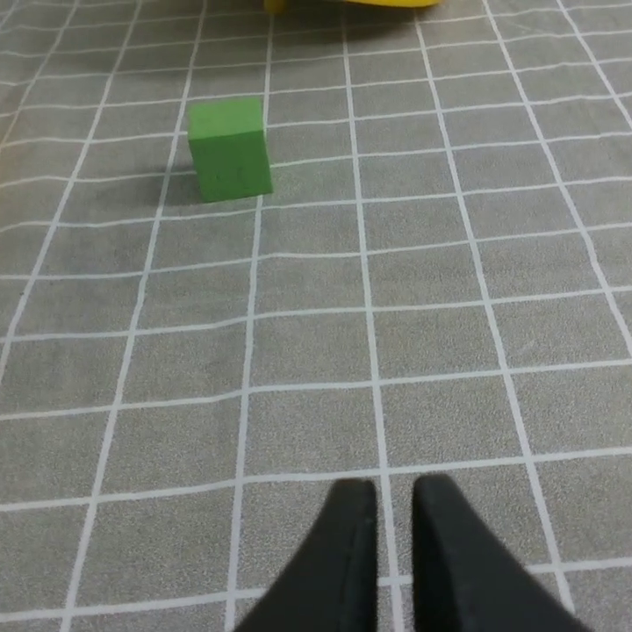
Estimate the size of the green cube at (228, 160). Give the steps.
Physical size ~ 4.9 cm
Edges: (221, 100), (234, 198)
Size in pixels = sqrt((234 - 221)**2 + (198 - 100)**2) = 99 px
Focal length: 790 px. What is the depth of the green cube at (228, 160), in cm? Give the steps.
Distance from the camera = focal length * physical size / size in pixels = 790 * 4.9 / 99 = 39.1 cm
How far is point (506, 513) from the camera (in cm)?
25.7
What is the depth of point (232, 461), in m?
0.279
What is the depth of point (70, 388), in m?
0.311
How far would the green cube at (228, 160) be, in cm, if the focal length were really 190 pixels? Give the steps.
Distance from the camera = focal length * physical size / size in pixels = 190 * 4.9 / 99 = 9.4 cm
